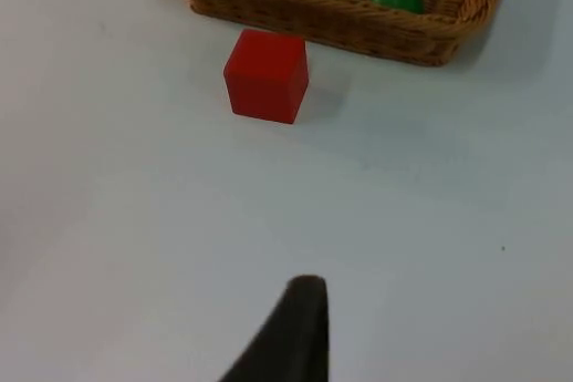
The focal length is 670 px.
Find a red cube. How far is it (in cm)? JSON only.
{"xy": [267, 76], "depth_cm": 48.2}
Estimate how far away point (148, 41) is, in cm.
57.6
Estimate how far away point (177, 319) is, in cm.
42.0
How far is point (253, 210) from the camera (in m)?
0.470
